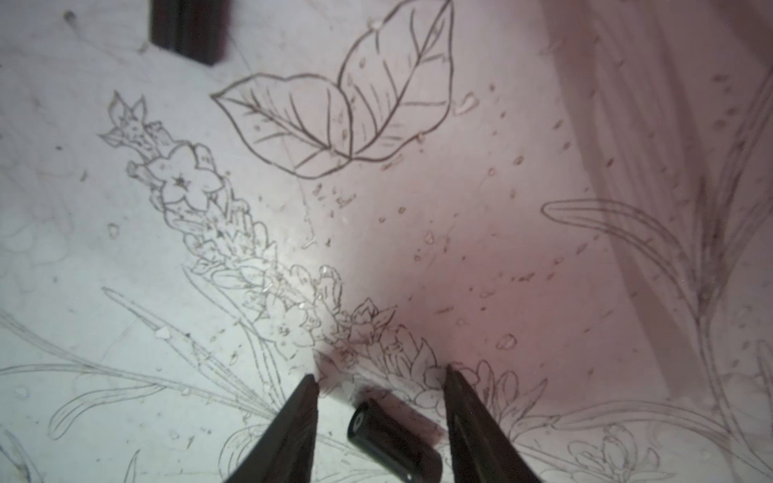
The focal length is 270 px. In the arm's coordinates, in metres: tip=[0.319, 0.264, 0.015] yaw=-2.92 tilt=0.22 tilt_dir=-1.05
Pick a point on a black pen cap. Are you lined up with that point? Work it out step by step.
Black pen cap: at (393, 439)
Spot straight below the gripper: (376, 381)
Error right in the picture ~ 0.006 m
Error up in the picture ~ -0.019 m
Picture right, in the arm's axes = (cos(yaw), sin(yaw)) = (cos(-2.92), sin(-2.92)) = (-0.976, -0.220)
Picture up, in the arm's axes = (-sin(yaw), cos(yaw)) = (0.220, -0.976)
Move = error right * picture right + error up * picture up = 0.006 * (-0.976, -0.220) + (-0.019) * (0.220, -0.976) = (-0.010, 0.017) m
Goal = tip + move = (0.319, 0.264) + (-0.010, 0.017) = (0.309, 0.281) m
Distance to move = sqrt((-0.010)**2 + 0.017**2) = 0.01972 m
Lined up (within 0.02 m)? 0.01972 < 0.02, so yes
